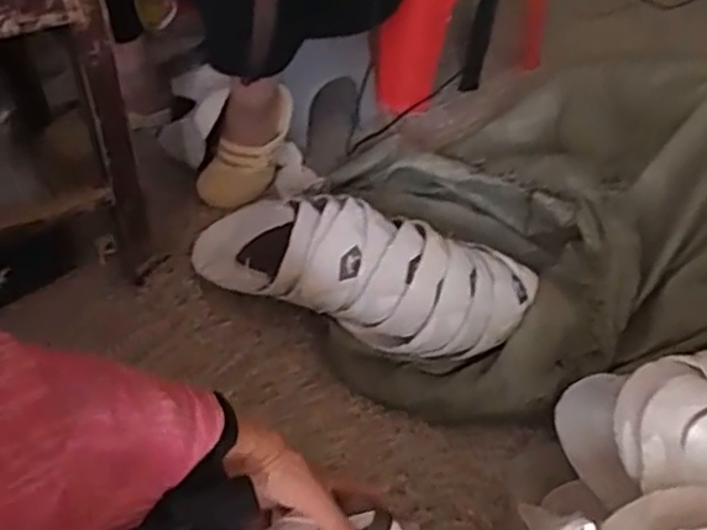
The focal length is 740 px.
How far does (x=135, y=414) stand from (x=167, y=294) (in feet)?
2.166

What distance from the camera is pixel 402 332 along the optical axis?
36.53 inches

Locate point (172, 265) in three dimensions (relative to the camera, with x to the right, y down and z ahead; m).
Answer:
(-0.259, 0.000, 1.068)

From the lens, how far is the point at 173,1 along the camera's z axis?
3.504 feet

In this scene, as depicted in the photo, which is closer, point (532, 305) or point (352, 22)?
point (532, 305)

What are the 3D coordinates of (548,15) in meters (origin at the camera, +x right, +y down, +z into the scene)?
(0.411, -0.527, 1.569)

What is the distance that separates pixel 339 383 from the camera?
962 millimetres

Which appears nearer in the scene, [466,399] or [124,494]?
[124,494]

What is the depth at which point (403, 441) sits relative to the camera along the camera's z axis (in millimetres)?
923

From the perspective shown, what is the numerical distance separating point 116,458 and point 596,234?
81.4 cm

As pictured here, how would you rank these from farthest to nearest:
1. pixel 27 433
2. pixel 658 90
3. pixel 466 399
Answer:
pixel 658 90 → pixel 466 399 → pixel 27 433

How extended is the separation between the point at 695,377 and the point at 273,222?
605 millimetres

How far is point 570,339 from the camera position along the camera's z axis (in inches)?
36.73

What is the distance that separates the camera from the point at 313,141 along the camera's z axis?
49.42 inches

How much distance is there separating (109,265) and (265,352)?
0.857 feet

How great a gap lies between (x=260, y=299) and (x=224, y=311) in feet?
0.174

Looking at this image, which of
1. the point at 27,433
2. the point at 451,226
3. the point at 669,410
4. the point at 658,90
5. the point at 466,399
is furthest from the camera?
the point at 451,226

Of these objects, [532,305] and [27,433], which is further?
[532,305]

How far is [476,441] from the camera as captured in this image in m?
0.907

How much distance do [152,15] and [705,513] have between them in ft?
3.093

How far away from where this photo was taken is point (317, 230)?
92.8 cm

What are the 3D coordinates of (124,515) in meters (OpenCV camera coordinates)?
(-0.130, 0.142, 0.422)

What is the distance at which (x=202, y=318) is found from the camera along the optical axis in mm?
1023
